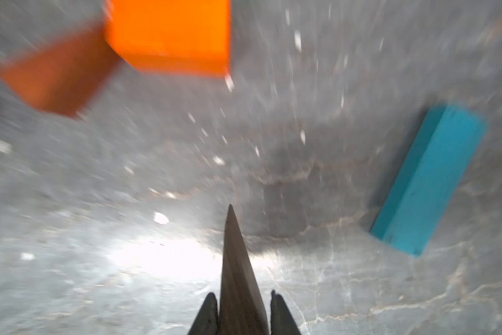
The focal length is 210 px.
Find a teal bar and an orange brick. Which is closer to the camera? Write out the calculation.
Teal bar: pixel (452, 128), depth ~ 13.0 cm
Orange brick: pixel (165, 35), depth ~ 10.7 cm
Compare the depths: 10.7 < 13.0
Answer: orange brick
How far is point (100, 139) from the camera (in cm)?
14.0
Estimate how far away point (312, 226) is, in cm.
15.0
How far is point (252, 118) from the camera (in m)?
0.14
